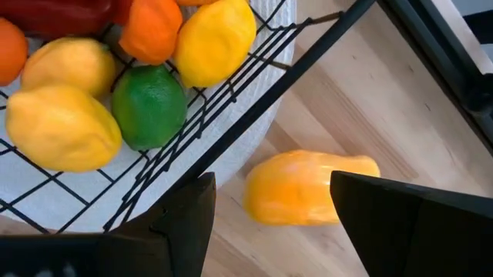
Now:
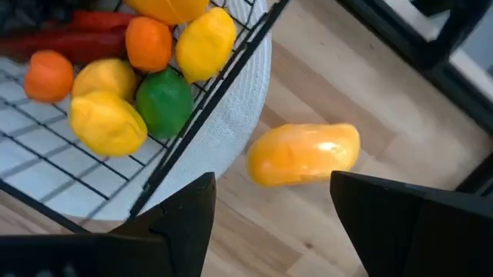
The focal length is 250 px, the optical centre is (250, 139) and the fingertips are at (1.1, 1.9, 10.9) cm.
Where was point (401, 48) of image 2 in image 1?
[446, 76]
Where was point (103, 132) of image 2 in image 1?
[56, 145]
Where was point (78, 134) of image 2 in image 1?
[19, 144]
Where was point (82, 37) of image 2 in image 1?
[51, 2]
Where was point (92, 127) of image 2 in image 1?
[40, 138]
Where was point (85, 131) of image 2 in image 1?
[28, 143]
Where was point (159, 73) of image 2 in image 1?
[148, 69]
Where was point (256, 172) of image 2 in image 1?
[253, 203]
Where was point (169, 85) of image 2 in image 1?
[158, 87]
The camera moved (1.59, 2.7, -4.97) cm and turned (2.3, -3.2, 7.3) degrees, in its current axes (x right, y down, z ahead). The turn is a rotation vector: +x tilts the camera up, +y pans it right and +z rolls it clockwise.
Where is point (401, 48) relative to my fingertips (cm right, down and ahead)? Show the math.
In image 1: (446, 76)
Lens distortion: small
Corrected for the turn = (446, 76) rotated by (-2.3, 3.2, -7.3) degrees = (458, 58)
Parallax in x = 458 - 401 = 57 px
Pixels from centre = 458 - 250 = 208 px
Depth = (focal length × move right - pixels from centre × move ahead) / parallax = (250 × 1.59 - 208 × (-4.97)) / 57 = (397.5 - (-1033.76)) / 57 = 1431.26 / 57 = 25.1 cm
Right of the camera ≈ 15.4 cm
Down from the camera ≈ -9.3 cm
From the fingertips = (right, down, depth) - fingertips = (15.4, -9.3, 25.1) - (1.1, 1.9, 10.9) = (14.3, -11.2, 14.2) cm
Between the fingers? no
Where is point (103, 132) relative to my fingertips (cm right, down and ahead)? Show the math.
In image 1: (56, 145)
Lens distortion: small
Corrected for the turn = (56, 145) rotated by (-2.3, 3.2, -7.3) degrees = (80, 177)
Parallax in y = 177 - 132 = 45 px
Pixels from centre = 177 - 139 = 38 px
Depth = (focal length × move down - pixels from centre × move ahead) / parallax = (250 × 2.7 - 38 × (-4.97)) / 45 = (675 - (-188.86)) / 45 = 863.86 / 45 = 19.2 cm
Right of the camera = (x - centre x) × depth / focal length = (103 - 250) × 19.2 / 250 = -11.3 cm
Down from the camera = (y - centre y) × depth / focal length = (132 - 139) × 19.2 / 250 = -0.5 cm
From the fingertips = (right, down, depth) - fingertips = (-11.3, -0.5, 19.2) - (1.1, 1.9, 10.9) = (-12.4, -2.4, 8.3) cm
Between the fingers? no
